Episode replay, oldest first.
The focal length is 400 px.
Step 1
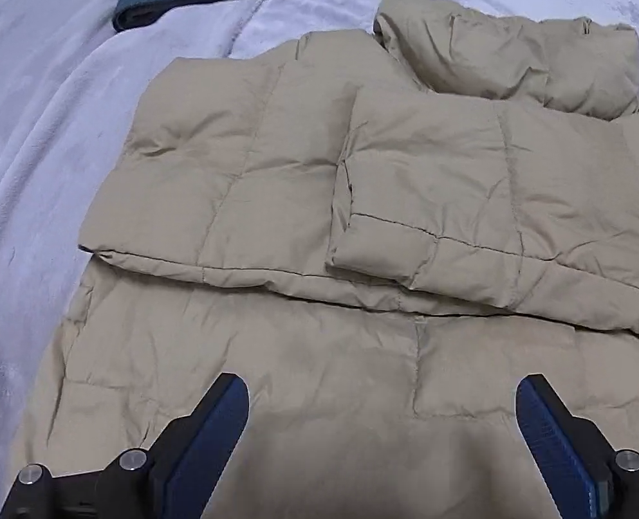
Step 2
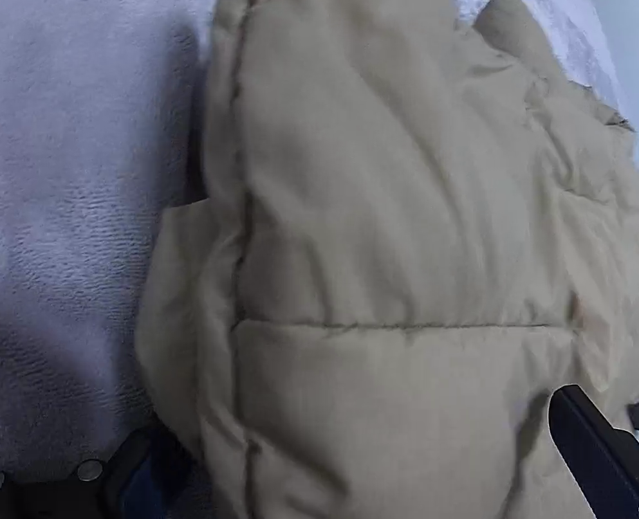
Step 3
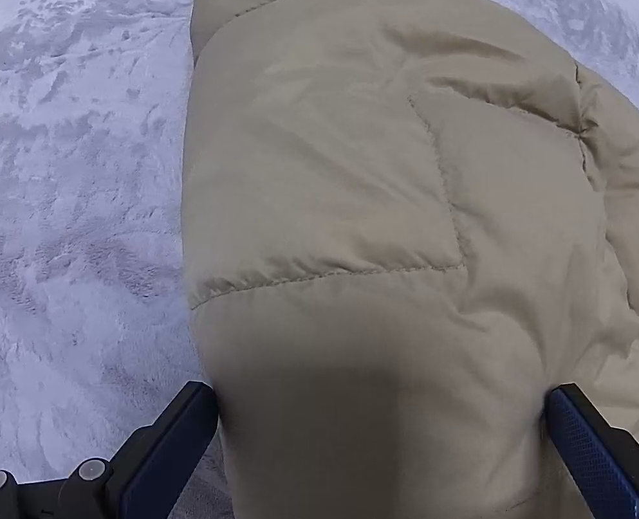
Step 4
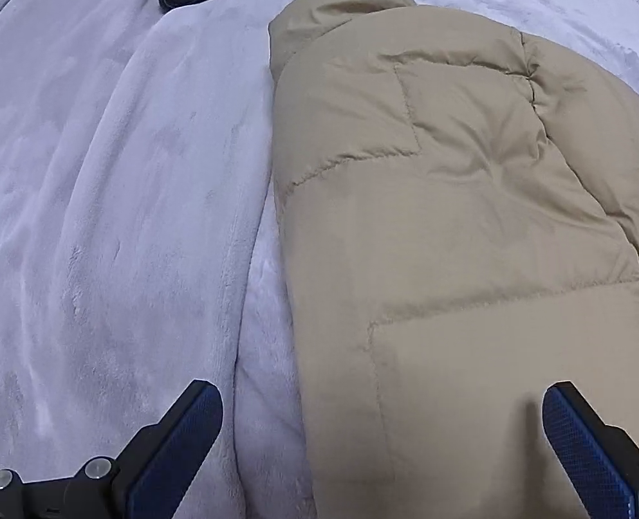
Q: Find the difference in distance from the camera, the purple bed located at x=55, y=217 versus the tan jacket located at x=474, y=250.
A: roughly 11.9 cm
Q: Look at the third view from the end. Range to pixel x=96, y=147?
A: roughly 8.4 cm
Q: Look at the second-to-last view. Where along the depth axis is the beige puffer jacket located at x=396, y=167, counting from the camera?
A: roughly 9.9 cm
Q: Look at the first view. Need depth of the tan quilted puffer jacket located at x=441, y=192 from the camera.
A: roughly 20.4 cm
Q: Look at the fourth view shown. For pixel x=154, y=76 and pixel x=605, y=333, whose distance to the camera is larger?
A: pixel x=154, y=76
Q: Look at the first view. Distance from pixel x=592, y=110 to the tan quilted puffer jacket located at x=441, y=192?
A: roughly 16.3 cm
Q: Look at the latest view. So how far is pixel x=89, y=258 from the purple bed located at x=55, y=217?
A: roughly 5.7 cm
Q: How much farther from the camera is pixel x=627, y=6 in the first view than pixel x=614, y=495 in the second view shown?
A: 38.8 cm
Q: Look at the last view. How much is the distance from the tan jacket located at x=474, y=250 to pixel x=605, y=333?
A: roughly 5.7 cm
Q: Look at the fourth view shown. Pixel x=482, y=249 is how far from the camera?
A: roughly 12.9 cm
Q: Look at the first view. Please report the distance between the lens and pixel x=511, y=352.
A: roughly 17.1 cm
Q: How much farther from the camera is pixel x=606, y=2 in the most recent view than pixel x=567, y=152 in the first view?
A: 19.9 cm
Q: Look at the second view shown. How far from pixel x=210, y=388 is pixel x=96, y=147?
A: roughly 6.3 cm
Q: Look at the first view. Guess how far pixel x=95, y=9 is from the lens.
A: roughly 37.8 cm
